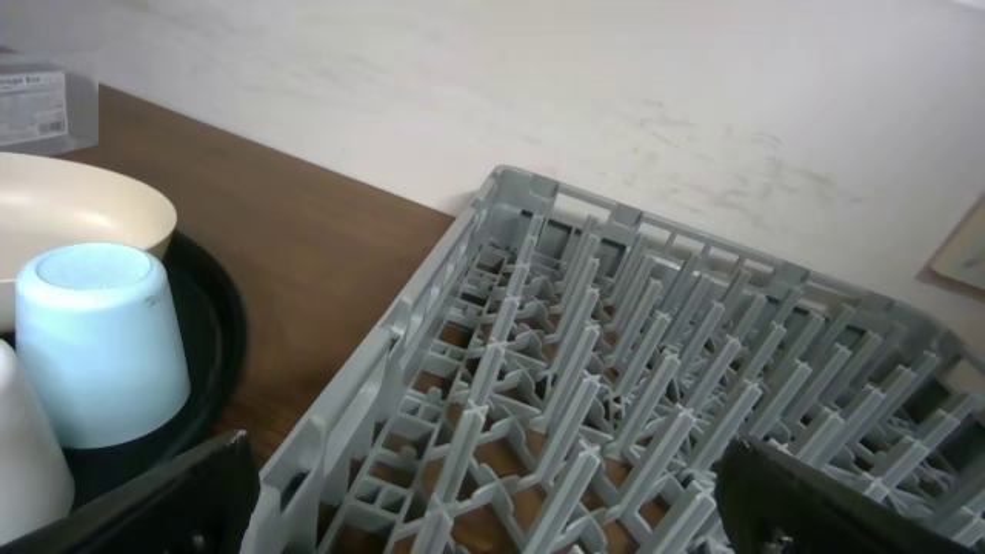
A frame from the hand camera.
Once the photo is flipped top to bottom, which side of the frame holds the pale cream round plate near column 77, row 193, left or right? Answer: left
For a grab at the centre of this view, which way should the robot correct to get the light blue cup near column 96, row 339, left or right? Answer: left
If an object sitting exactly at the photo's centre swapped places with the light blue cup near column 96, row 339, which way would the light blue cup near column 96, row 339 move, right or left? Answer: right
